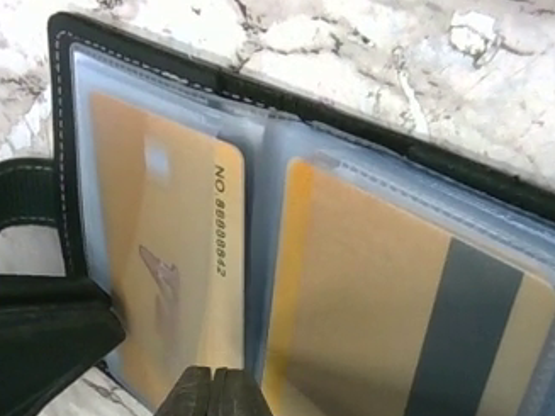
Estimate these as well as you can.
Prompt: Which sits closer to the camera, the surface at (x=65, y=124) or the surface at (x=508, y=269), in this frame?
Response: surface at (x=508, y=269)

Prompt: Which sits closer to the camera, the surface at (x=231, y=174) or the surface at (x=46, y=145), in this frame?
Response: surface at (x=231, y=174)

Prompt: Which sits closer to the camera, the surface at (x=156, y=318) or the surface at (x=358, y=347), in this frame?
Response: surface at (x=358, y=347)

